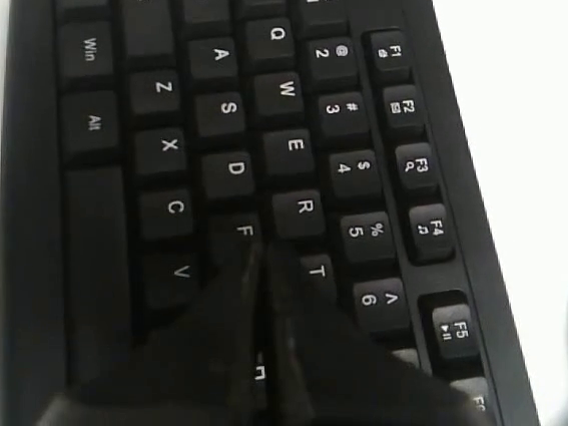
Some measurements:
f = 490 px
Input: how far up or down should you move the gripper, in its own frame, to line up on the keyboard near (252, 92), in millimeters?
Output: Up by 42 millimetres.
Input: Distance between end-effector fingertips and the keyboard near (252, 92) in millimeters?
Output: 65 millimetres.
